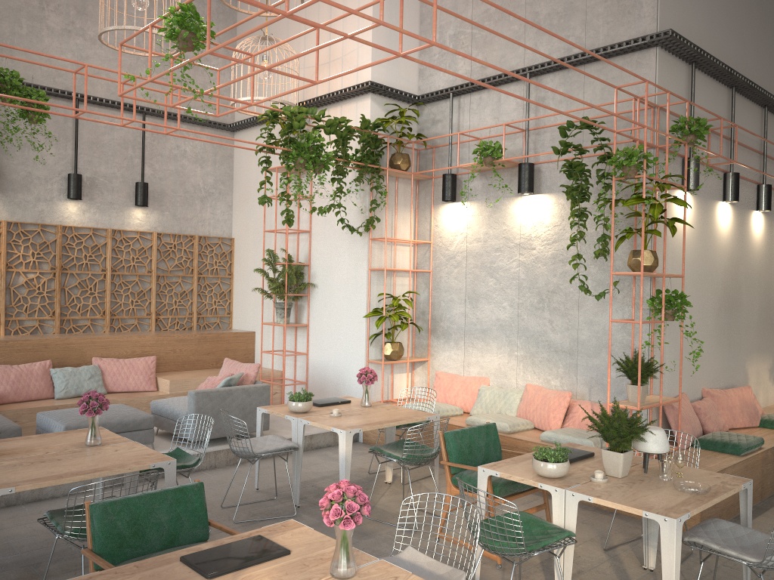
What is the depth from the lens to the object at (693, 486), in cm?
421.6
